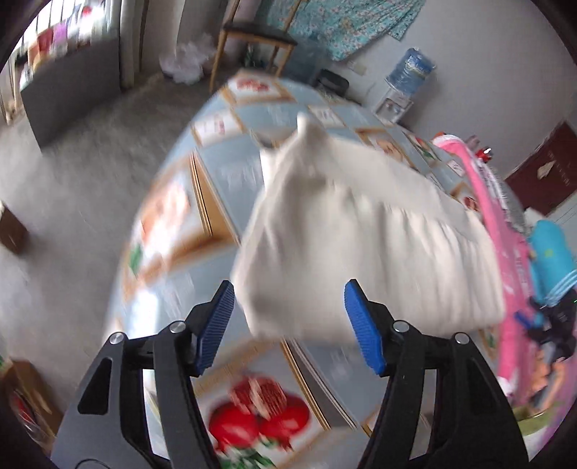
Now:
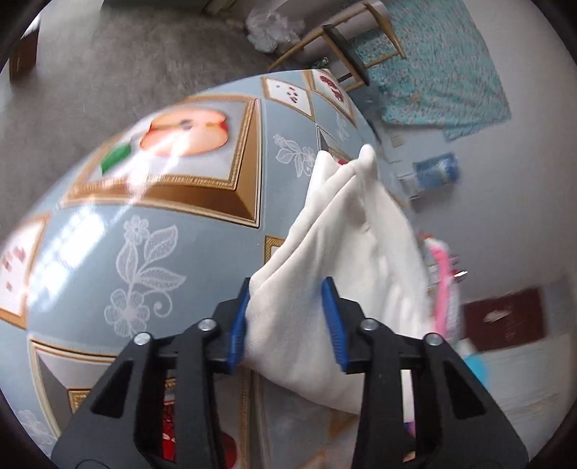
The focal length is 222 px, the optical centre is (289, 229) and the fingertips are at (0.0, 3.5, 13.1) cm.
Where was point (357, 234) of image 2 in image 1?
[320, 196]
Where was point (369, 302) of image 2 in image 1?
[356, 247]
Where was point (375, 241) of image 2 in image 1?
[344, 190]
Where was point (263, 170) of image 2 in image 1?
[225, 204]
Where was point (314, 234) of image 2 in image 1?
[262, 231]
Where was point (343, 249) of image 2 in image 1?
[307, 218]
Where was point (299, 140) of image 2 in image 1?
[241, 157]
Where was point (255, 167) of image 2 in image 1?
[217, 207]
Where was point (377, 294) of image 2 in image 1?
[367, 235]
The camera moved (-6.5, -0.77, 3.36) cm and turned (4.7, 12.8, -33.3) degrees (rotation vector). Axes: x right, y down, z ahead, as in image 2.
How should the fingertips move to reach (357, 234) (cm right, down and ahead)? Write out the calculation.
In image 1: (320, 196)
Lens distortion: small
Without the rotation = (320, 196) rotated by (-4.7, -12.8, 33.3) degrees = (280, 222)
Shift in x = 280 - 357 = -77 px
Pixels from centre = 280 - 289 = -9 px
Depth = (focal length · move right - pixels from centre · move ahead) / shift = (222 · (-6.5) - (-9) · 3.36) / (-77) = (-1443 - (-30.24)) / (-77) = -1412.76 / (-77) = 18.3 cm
Right of the camera = (x - centre x) · depth / focal length = (357 - 289) · 18.3 / 222 = 5.6 cm
Down from the camera = (y - centre y) · depth / focal length = (234 - 229) · 18.3 / 222 = 0.4 cm
Offset = (right, down, depth) - fingertips = (5.6, 0.4, 18.3) - (0.0, 3.5, 13.1) = (5.6, -3.1, 5.2) cm
Is that point where the fingertips would close? no
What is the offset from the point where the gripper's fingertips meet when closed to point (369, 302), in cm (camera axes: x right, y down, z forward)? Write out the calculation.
In image 1: (356, 247)
Lens distortion: small
Without the rotation = (356, 247) rotated by (-4.7, -12.8, 33.3) degrees = (282, 283)
Shift in x = 282 - 369 = -87 px
Pixels from centre = 282 - 289 = -7 px
Depth = (focal length · move right - pixels from centre · move ahead) / shift = (222 · (-6.5) - (-7) · 3.36) / (-87) = (-1443 - (-23.52)) / (-87) = -1419.48 / (-87) = 16.3 cm
Right of the camera ≈ 6.4 cm
Down from the camera ≈ 5.8 cm
Offset = (right, down, depth) - fingertips = (6.4, 5.8, 16.3) - (0.0, 3.5, 13.1) = (6.4, 2.3, 3.2) cm
Is that point where the fingertips would close? no
